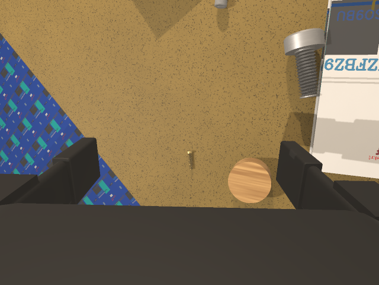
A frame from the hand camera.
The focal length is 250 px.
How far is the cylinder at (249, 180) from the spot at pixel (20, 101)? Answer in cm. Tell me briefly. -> distance from the cylinder at (249, 180) to the spot at pixel (20, 101) is roughly 176.5 centimetres
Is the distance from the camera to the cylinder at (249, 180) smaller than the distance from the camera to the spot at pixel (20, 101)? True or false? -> True.
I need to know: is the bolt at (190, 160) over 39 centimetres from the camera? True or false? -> False.
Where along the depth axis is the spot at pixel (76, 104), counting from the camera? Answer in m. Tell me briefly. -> In this image, the depth of the spot at pixel (76, 104) is roughly 0.304 metres.
